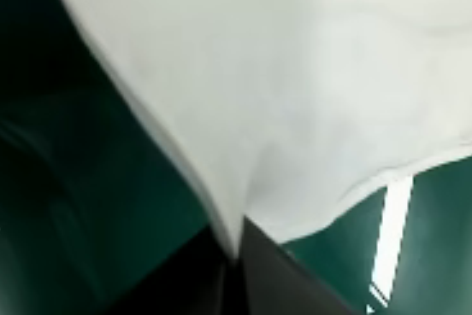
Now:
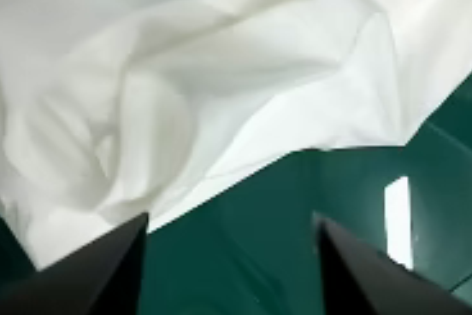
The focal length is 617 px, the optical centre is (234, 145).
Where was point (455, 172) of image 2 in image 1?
out of view
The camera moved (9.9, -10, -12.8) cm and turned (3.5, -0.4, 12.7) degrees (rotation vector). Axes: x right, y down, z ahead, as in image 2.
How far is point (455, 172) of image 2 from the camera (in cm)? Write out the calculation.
Match in image 1: out of view, so can't triangulate
Depth by eye ≈ 50.7 cm
